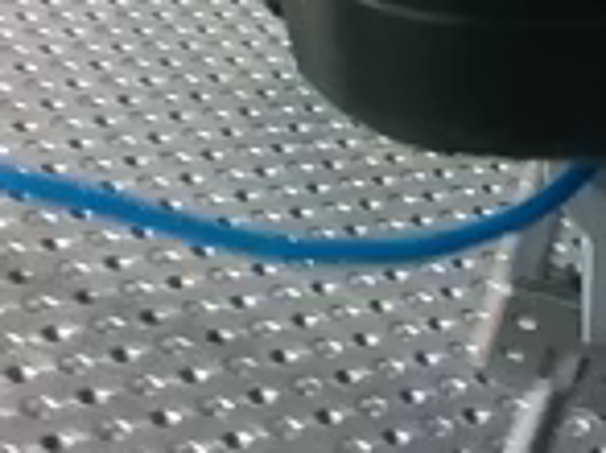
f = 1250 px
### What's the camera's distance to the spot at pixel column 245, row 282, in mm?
408

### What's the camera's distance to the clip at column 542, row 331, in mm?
208

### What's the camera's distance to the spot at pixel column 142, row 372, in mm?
364

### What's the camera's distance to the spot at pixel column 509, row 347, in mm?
213

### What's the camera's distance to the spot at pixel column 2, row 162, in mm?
440

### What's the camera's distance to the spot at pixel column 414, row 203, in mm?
468

